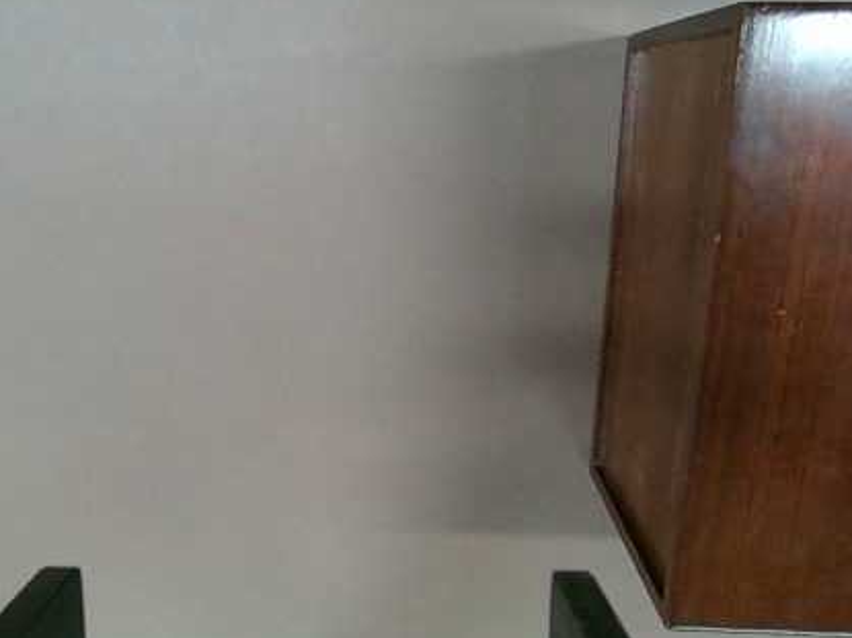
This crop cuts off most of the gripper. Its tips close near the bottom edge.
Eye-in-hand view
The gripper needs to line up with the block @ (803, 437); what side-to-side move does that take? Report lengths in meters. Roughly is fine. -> 0.25 meters to the right, more or less.
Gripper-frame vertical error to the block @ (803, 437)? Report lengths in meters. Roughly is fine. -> Move 0.03 meters down.
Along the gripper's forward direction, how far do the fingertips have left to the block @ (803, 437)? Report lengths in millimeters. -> 261 millimeters forward.
